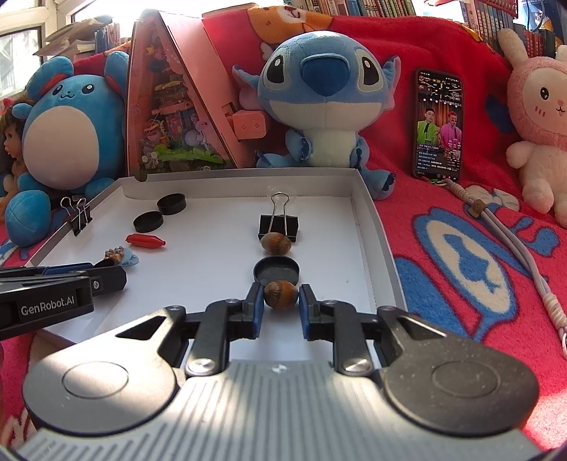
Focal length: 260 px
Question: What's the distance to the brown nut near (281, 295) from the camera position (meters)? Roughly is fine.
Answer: About 0.16 m from the camera.

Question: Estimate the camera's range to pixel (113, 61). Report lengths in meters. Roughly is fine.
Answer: Roughly 0.26 m.

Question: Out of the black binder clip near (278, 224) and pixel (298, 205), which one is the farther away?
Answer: Pixel (298, 205), by depth.

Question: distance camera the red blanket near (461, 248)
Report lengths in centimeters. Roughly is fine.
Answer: Approximately 20 cm.

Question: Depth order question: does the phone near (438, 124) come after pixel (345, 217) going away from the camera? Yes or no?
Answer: Yes.

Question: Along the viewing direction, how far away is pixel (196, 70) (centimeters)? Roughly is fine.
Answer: Close to 25 cm.

